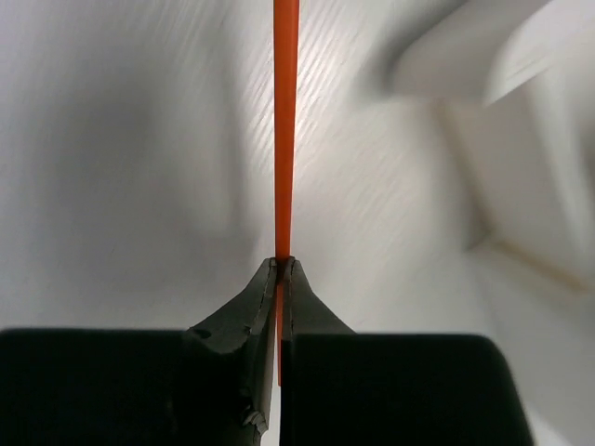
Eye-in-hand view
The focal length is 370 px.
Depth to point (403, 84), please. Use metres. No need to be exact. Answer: around 0.17 m
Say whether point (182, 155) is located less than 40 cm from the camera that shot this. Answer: yes
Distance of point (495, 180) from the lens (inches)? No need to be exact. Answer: around 7 in
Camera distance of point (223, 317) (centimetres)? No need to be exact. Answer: around 9 cm
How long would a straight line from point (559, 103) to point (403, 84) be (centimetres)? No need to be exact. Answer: around 7 cm
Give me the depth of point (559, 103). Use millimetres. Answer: around 119 mm
